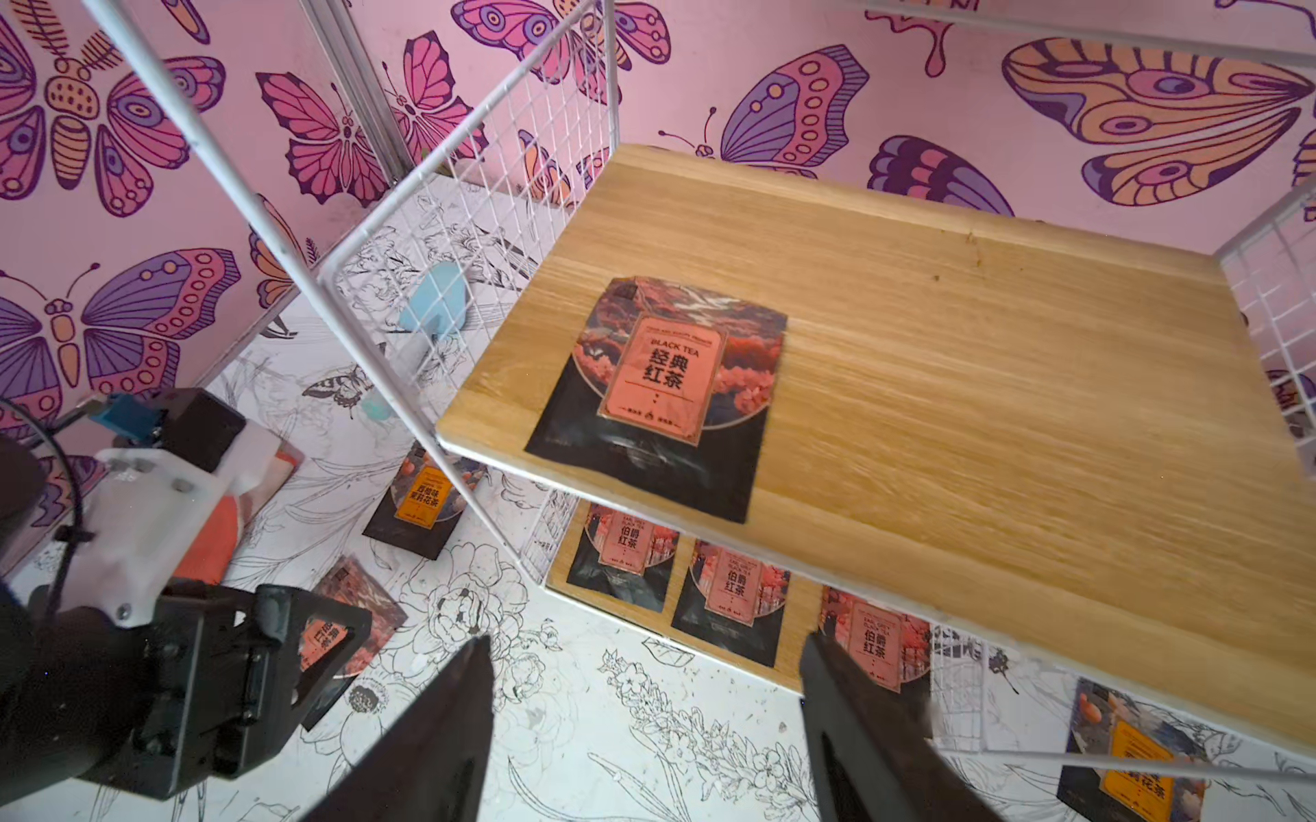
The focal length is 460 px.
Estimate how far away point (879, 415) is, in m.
0.170
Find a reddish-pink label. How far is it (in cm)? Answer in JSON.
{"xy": [665, 390], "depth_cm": 17.4}
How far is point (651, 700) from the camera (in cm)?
34.1
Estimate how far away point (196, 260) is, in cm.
50.4
